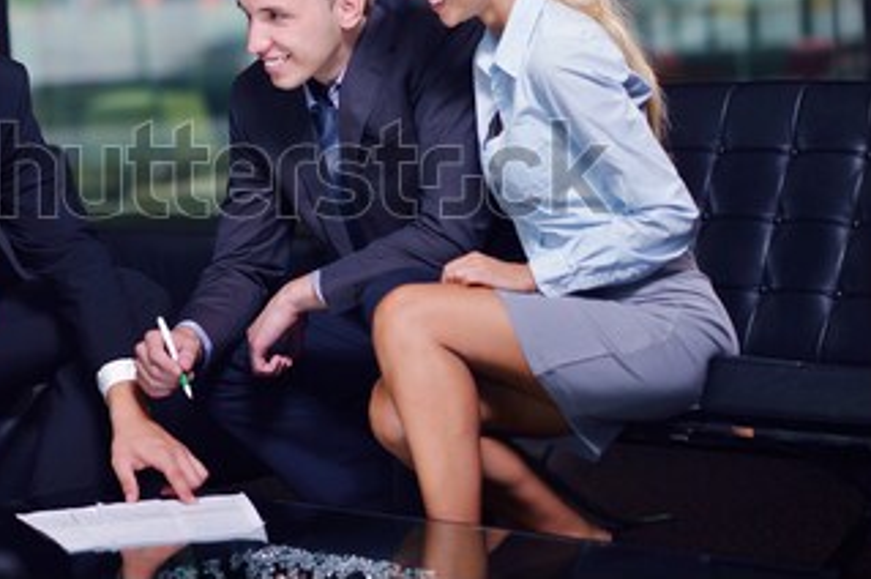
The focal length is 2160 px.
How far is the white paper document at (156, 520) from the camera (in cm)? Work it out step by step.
Endpoints: (37, 532), (261, 516)
Actual size ≈ 29.5 cm
Apparent size = √((261 − 37)² + (532 − 516)²) = 225 px
Distance from the camera = focal length × actual size / apparent size = 2160 × 29.5 / 225 = 283.2 cm
